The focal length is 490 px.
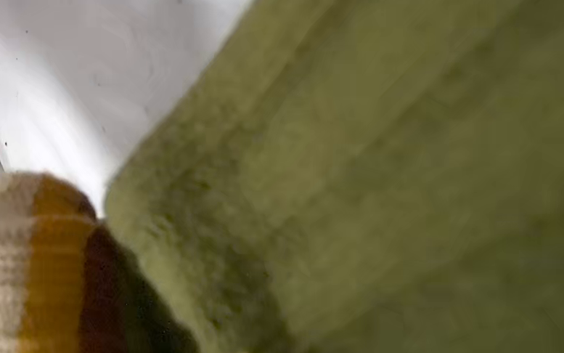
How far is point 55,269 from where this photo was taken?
0.067 meters

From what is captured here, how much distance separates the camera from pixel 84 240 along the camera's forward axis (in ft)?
0.231

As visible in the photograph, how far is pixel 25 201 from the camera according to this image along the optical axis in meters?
0.069

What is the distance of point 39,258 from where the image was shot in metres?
0.066

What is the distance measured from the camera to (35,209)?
6.9 centimetres
